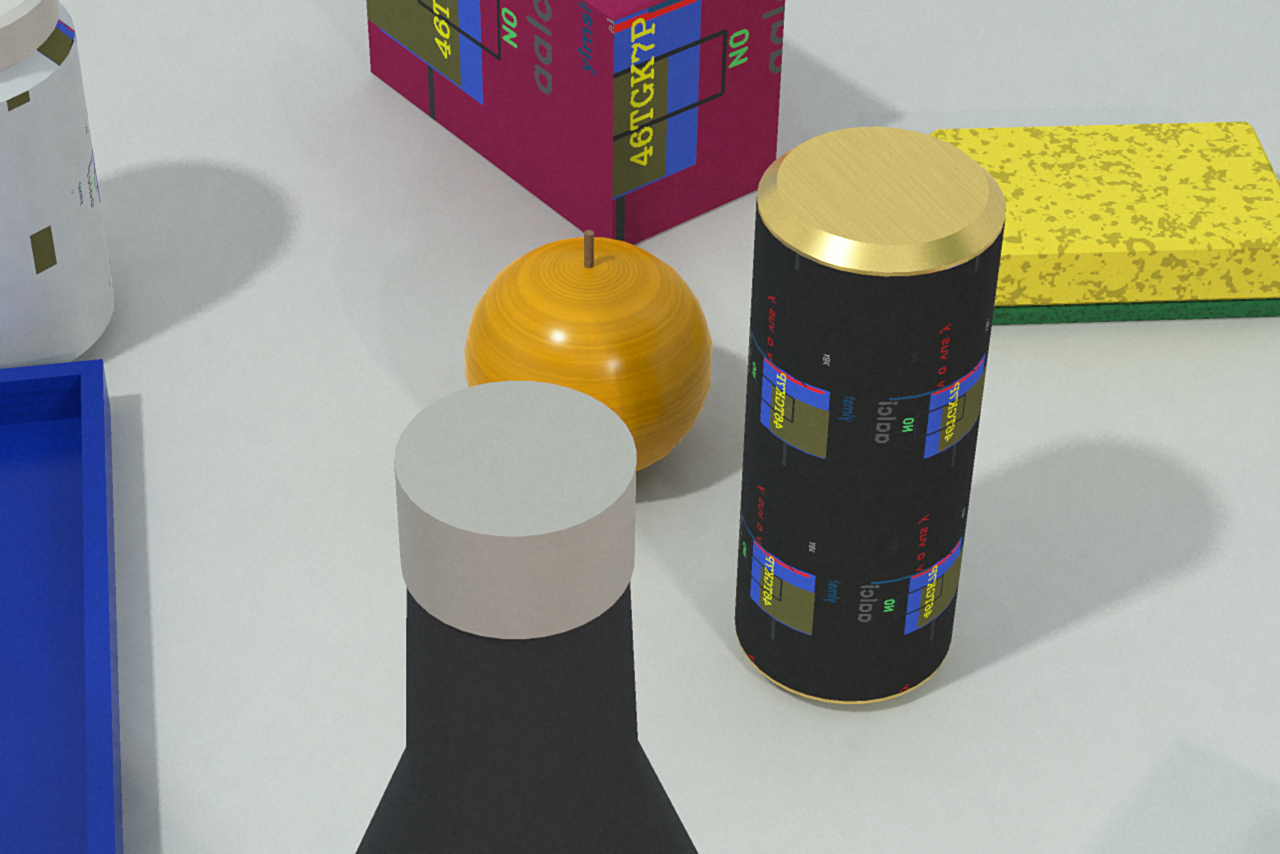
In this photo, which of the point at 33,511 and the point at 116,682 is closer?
the point at 116,682

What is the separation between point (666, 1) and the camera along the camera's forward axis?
0.699 meters

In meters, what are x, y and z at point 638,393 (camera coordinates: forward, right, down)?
(0.626, 0.000, -0.008)

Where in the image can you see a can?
[863,408]

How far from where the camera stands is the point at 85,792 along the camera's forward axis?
570mm

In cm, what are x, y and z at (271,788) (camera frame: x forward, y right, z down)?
(57.6, -8.5, 8.3)

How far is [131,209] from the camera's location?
75.6cm

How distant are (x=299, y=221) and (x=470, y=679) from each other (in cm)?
45.3

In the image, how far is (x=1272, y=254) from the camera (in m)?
0.706

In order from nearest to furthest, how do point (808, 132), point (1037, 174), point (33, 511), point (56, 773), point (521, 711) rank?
point (521, 711), point (56, 773), point (33, 511), point (1037, 174), point (808, 132)

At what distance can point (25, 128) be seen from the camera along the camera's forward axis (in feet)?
2.095

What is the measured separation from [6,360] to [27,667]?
108 millimetres

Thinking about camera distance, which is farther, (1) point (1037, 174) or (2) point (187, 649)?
(1) point (1037, 174)

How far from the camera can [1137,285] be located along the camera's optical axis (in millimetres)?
710

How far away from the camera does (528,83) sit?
74.0 centimetres

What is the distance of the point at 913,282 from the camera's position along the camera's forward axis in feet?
1.693

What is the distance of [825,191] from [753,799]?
144 millimetres

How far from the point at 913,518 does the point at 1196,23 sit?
35.4 centimetres
